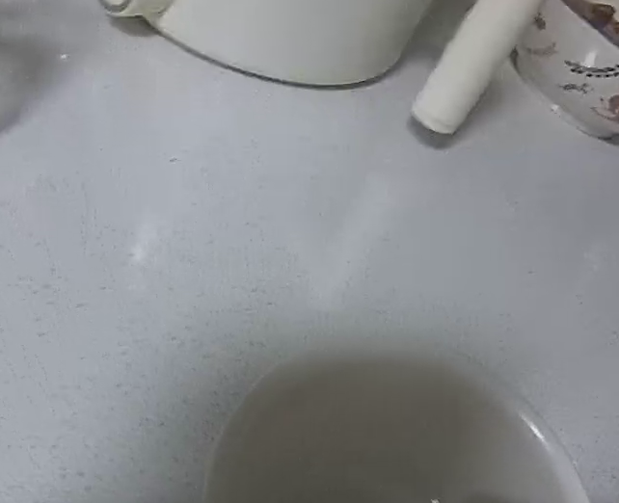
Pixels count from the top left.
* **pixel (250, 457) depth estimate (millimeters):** 182
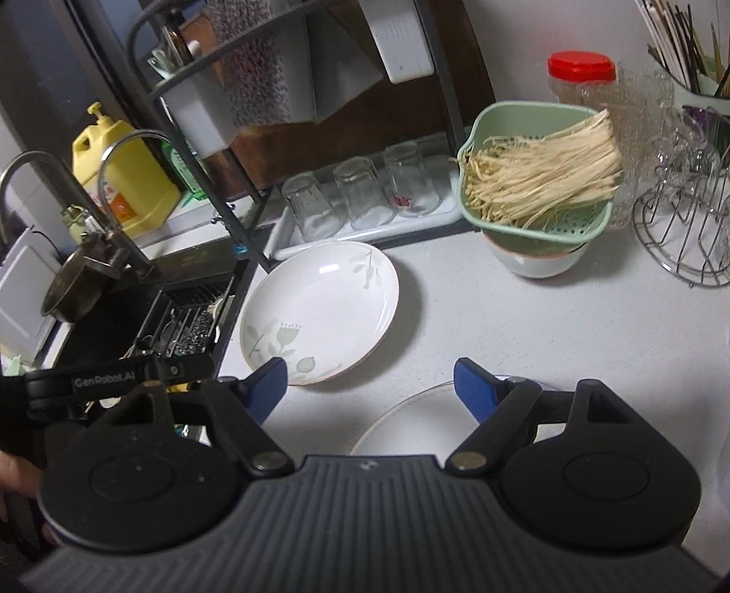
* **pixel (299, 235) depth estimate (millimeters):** 498
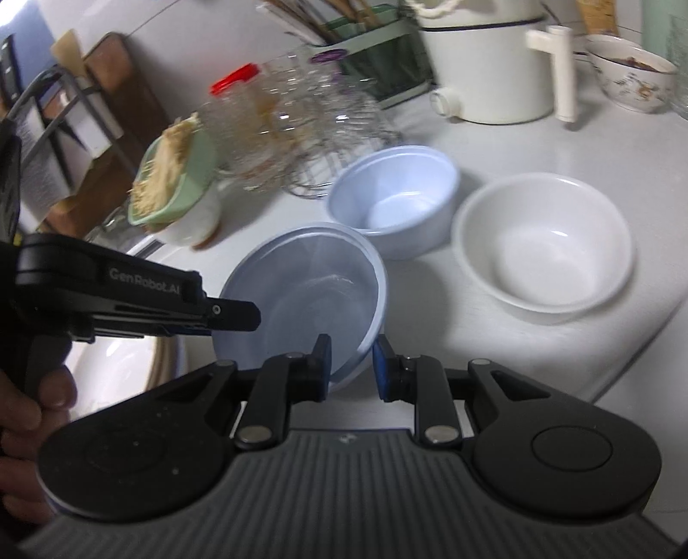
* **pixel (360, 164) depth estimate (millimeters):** 299
